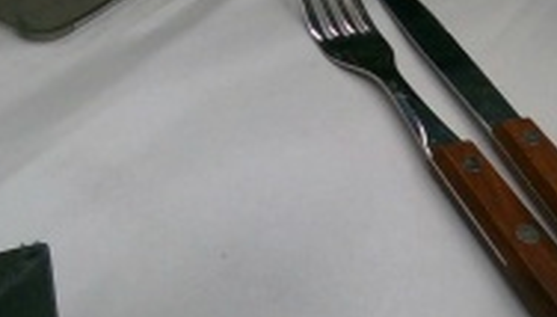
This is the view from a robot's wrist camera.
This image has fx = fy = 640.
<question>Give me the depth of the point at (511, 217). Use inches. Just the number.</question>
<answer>6.3</answer>
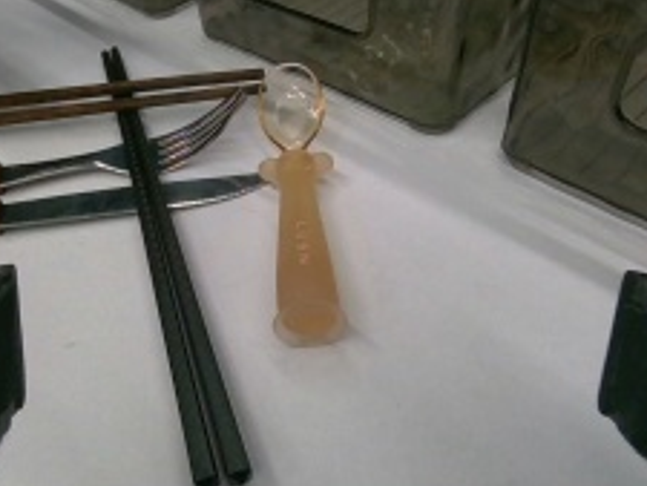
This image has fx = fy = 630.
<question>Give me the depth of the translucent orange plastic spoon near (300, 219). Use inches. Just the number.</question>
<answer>8.1</answer>
